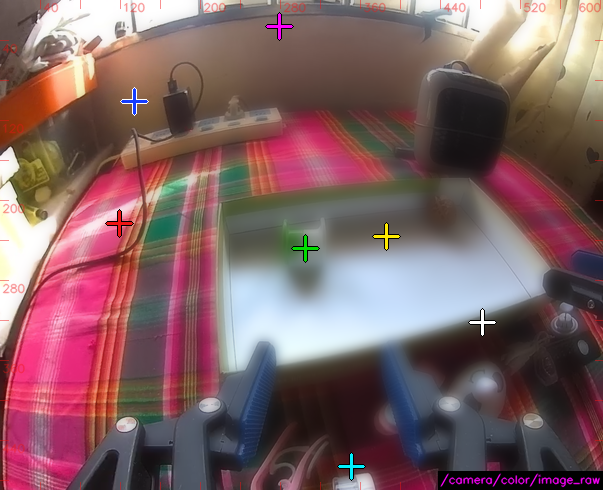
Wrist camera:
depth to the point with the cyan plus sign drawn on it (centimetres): 11.9
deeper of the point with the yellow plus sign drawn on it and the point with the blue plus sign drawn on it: point with the blue plus sign drawn on it
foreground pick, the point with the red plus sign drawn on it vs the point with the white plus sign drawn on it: point with the white plus sign drawn on it
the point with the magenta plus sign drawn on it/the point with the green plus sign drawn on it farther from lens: point with the magenta plus sign drawn on it
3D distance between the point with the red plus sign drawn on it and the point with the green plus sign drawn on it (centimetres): 22.1
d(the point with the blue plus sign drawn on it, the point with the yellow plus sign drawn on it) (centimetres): 55.7
